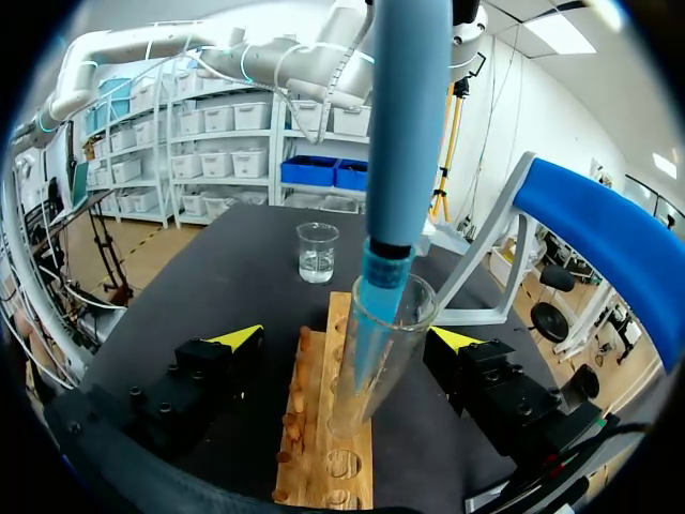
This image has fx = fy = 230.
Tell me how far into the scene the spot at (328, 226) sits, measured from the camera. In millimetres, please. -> I'd estimate 373 mm.
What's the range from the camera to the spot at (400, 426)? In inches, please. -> 7.0 in from the camera.
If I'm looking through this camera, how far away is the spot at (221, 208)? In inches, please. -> The camera is 70.3 in from the spot at (221, 208).
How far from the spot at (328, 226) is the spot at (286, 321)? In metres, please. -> It's about 0.168 m.
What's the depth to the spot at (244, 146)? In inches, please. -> 76.9 in from the camera.
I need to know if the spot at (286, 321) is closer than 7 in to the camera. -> Nope.
